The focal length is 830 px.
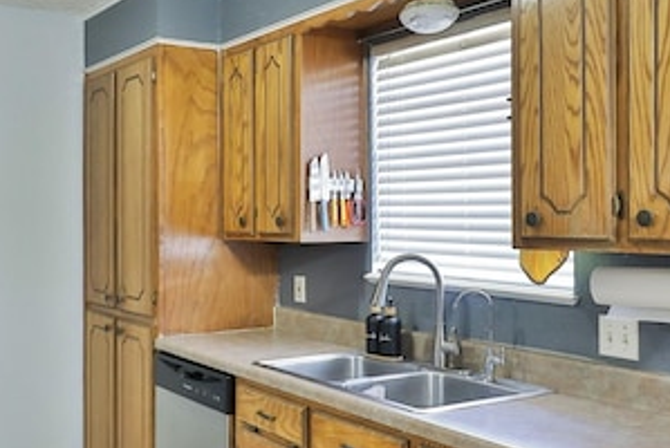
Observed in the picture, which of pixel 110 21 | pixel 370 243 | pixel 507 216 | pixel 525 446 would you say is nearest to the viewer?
pixel 525 446

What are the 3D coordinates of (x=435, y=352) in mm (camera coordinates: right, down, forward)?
(322, 426, 2844)

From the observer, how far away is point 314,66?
3260 mm

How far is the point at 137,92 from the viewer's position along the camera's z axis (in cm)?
370

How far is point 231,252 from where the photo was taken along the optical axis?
3736 mm

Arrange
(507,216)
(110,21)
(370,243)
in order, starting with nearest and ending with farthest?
(507,216), (370,243), (110,21)

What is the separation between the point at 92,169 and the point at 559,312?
2472 mm

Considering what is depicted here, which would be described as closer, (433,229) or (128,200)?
(433,229)

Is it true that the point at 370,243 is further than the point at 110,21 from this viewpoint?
No

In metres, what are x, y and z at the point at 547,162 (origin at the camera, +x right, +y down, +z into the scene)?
(0.55, -0.16, 2.29)

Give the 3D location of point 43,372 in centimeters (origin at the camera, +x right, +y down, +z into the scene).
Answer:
(-148, 76, 407)

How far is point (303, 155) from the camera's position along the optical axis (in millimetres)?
3239

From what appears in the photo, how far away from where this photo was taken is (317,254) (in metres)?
3.58

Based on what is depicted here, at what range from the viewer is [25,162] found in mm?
3999

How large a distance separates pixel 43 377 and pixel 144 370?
81 centimetres

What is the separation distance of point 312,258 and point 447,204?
765 mm

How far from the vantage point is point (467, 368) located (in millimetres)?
2838

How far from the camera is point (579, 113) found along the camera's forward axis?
2.21 metres

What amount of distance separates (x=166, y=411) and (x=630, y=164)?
2104mm

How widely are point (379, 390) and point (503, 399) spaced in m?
0.46

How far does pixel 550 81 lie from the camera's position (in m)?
2.27

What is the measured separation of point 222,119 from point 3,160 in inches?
46.0

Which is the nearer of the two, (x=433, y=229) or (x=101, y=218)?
(x=433, y=229)
